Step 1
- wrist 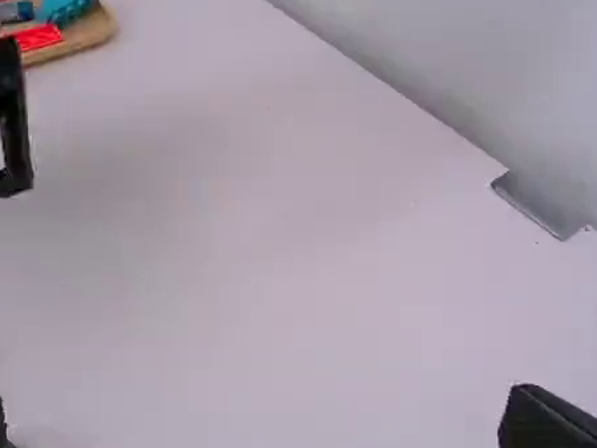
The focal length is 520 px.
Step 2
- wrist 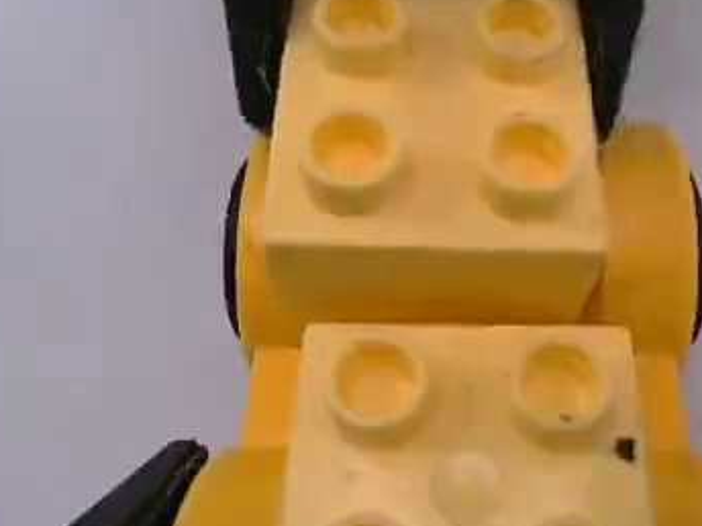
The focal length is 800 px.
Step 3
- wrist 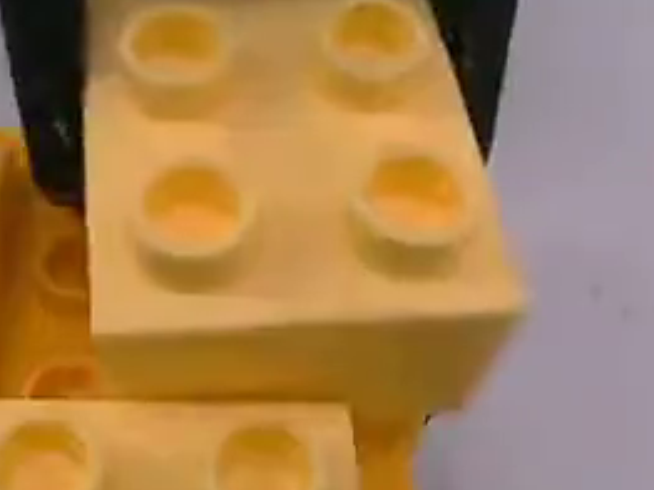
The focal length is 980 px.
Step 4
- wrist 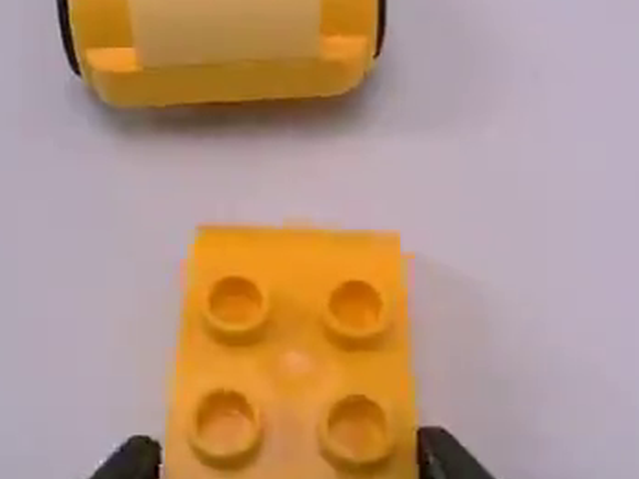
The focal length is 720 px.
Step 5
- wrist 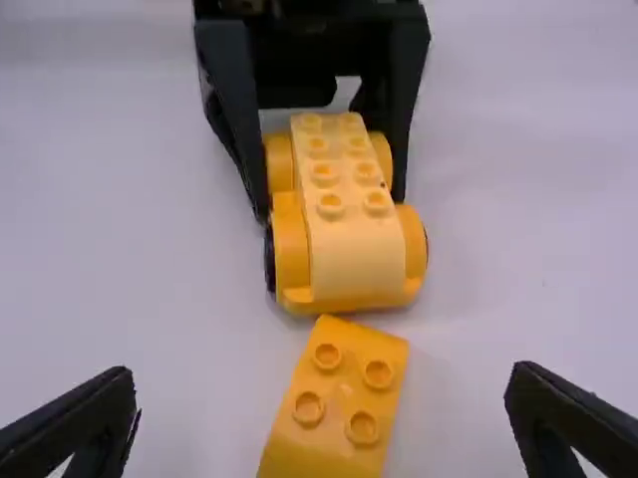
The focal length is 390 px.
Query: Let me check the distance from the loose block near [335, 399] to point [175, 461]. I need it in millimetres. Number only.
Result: 55
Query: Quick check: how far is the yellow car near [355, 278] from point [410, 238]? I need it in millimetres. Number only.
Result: 25
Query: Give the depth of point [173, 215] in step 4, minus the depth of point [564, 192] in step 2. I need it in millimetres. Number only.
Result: 59
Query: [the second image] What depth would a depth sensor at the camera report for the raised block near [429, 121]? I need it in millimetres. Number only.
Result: 80
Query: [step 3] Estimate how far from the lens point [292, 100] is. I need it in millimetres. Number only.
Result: 86
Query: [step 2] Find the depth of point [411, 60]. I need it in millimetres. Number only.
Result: 84
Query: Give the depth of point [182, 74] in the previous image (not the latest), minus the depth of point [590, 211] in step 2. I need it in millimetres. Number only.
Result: 51
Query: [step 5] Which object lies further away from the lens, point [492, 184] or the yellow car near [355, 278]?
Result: point [492, 184]
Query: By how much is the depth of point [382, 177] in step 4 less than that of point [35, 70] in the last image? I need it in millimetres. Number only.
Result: 147
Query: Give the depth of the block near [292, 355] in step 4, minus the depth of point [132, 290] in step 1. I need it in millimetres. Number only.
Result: -222
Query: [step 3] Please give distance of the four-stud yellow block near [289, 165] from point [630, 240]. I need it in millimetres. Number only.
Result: 81
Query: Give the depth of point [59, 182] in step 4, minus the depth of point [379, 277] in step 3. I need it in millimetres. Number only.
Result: 58
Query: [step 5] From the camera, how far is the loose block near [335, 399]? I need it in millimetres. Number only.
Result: 118
